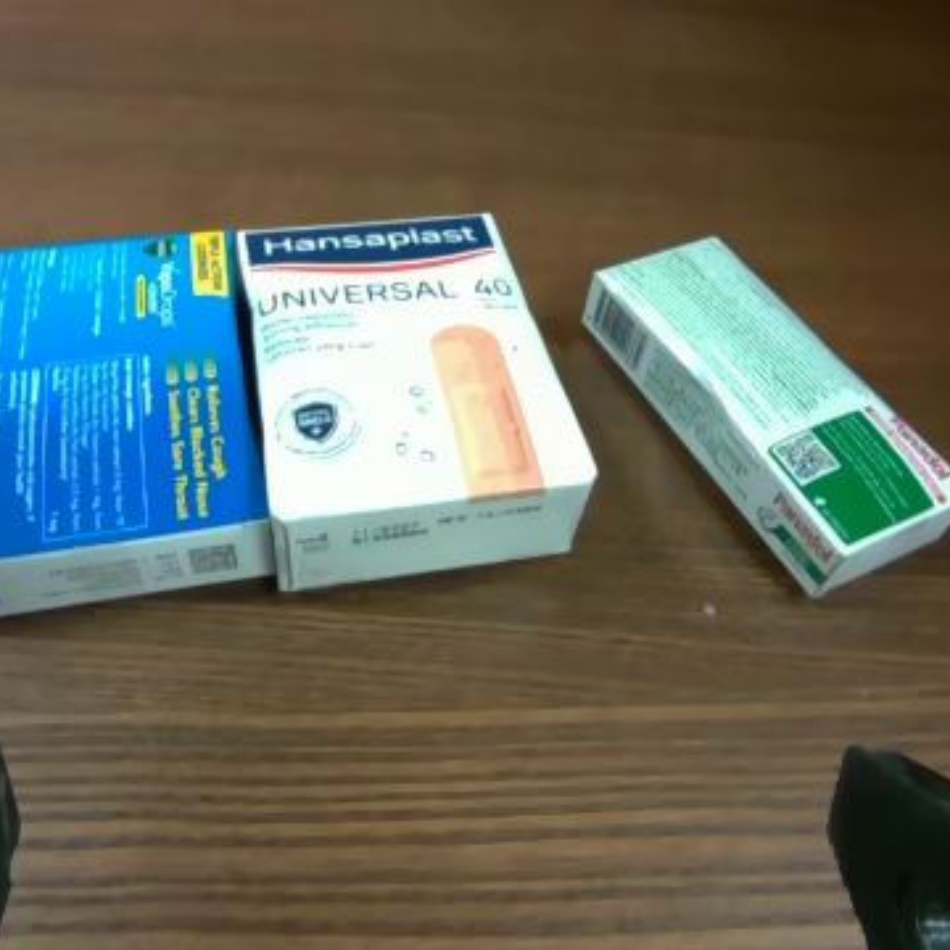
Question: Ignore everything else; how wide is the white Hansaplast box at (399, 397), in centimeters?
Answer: 7.7 cm

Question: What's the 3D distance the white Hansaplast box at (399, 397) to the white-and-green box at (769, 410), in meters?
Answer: 0.107 m

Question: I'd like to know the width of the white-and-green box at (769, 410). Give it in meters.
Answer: 0.053 m

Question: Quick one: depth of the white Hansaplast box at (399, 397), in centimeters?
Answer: 21.8 cm

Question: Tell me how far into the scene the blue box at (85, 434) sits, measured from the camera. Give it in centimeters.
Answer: 21.4 cm

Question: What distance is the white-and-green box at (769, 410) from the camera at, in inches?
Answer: 9.6 in

